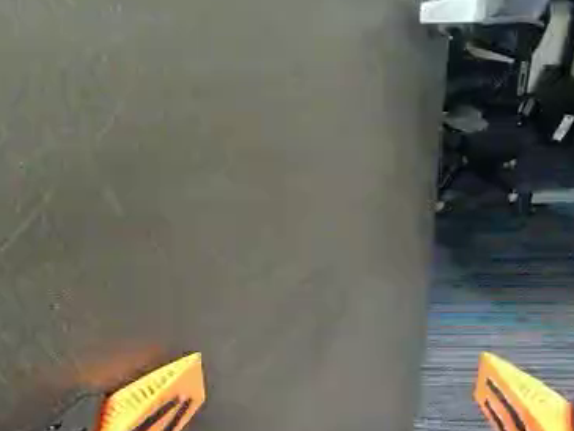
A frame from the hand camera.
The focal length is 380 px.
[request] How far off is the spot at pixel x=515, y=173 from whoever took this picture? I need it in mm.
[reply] 1993 mm
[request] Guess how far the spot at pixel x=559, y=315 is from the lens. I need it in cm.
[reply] 115.7 cm
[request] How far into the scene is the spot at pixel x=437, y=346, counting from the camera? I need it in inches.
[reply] 45.2 in
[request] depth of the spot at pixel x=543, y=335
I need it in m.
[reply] 1.103 m
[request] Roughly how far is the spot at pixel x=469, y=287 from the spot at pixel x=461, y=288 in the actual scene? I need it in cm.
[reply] 3.1 cm
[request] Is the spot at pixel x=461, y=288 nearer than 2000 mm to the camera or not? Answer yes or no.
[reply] yes
